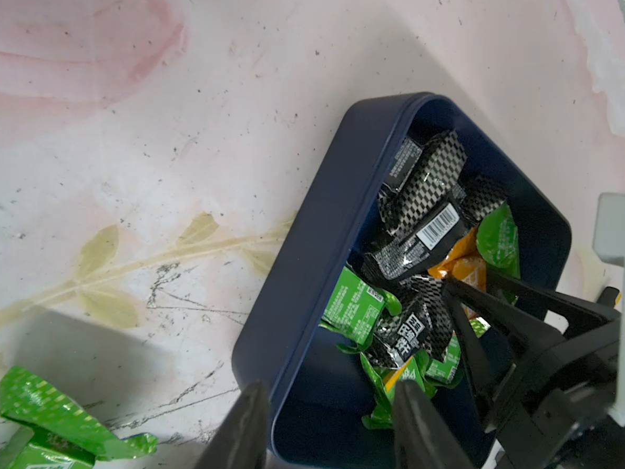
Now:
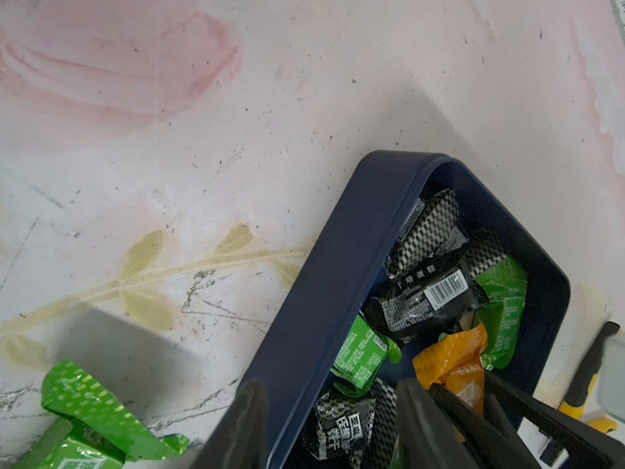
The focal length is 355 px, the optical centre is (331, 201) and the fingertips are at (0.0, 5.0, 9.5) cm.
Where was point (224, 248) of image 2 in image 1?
[187, 240]
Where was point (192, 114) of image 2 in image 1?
[138, 99]
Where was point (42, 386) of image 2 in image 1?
out of view
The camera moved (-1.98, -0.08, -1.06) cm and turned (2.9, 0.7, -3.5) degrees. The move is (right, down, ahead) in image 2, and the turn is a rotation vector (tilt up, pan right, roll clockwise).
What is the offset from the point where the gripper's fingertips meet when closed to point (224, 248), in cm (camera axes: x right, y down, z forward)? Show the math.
Same point in image 1: (187, 240)
Lens distortion: small
Corrected for the turn = (187, 240) rotated by (-2.9, -0.7, 3.5) degrees = (178, 249)
Disparity in x = 178 - 224 = -46 px
Pixels from centre = 178 - 331 = -153 px
Depth = (focal length × move right - pixels from centre × move ahead) / disparity = (355 × (-1.98) - (-153) × (-1.06)) / (-46) = (-702.9 - 162.18) / (-46) = -865.08 / (-46) = 18.8 cm
Right of the camera ≈ -5.7 cm
Down from the camera ≈ 2.3 cm
From the fingertips = (right, down, depth) - fingertips = (-5.7, 2.3, 18.8) - (0.0, 5.0, 9.5) = (-5.7, -2.7, 9.3) cm
Between the fingers? no
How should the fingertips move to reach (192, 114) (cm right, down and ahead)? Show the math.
Same point in image 1: (138, 99)
Lens distortion: small
Corrected for the turn = (138, 99) rotated by (-2.9, -0.7, 3.5) degrees = (141, 106)
Disparity in x = 141 - 192 = -51 px
Pixels from centre = 141 - 331 = -190 px
Depth = (focal length × move right - pixels from centre × move ahead) / disparity = (355 × (-1.98) - (-190) × (-1.06)) / (-51) = (-702.9 - 201.4) / (-51) = -904.3 / (-51) = 17.7 cm
Right of the camera ≈ -7.0 cm
Down from the camera ≈ -4.1 cm
From the fingertips = (right, down, depth) - fingertips = (-7.0, -4.1, 17.7) - (0.0, 5.0, 9.5) = (-7.0, -9.1, 8.2) cm
Between the fingers? no
